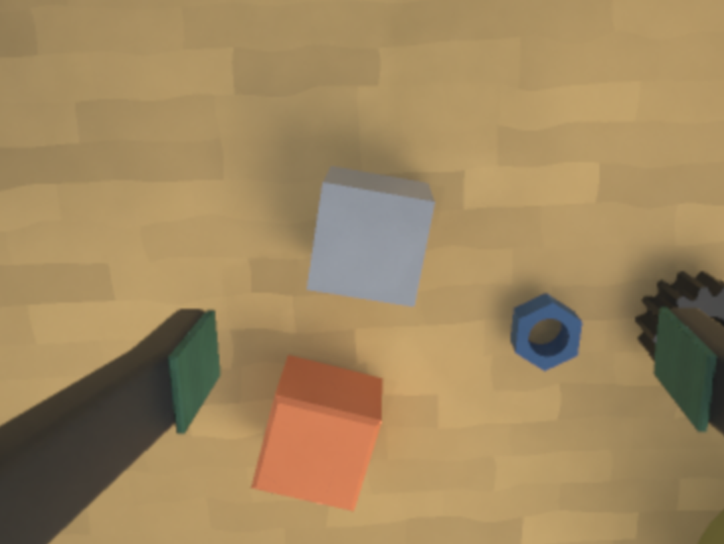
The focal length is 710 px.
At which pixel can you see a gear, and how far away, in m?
(703, 297), 0.199 m

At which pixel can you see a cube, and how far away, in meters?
[370,236], 0.185 meters

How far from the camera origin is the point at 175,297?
222 mm

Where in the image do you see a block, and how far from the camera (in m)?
[319, 434], 0.200 m

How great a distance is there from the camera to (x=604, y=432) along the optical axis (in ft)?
0.758

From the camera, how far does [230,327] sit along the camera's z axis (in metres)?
0.224

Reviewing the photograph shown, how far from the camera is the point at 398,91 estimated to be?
20.2 cm

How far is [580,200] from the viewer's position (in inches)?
8.24

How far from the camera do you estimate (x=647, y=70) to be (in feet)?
0.649

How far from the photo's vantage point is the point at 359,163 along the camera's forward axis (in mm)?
208

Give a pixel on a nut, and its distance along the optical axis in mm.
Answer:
(554, 347), 217 mm

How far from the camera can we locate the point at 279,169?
21.0 centimetres
